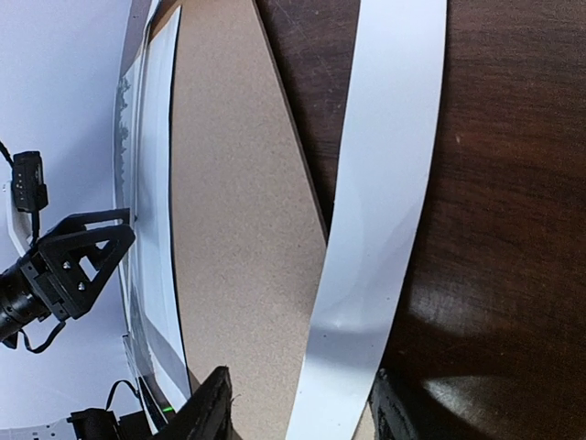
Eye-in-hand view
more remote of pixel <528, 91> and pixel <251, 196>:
pixel <251, 196>
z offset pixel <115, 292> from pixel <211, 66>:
384mm
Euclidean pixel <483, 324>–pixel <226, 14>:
176mm
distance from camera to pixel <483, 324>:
66mm
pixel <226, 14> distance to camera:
139mm
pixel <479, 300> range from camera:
67mm
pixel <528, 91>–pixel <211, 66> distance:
151mm
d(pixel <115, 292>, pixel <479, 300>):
636mm
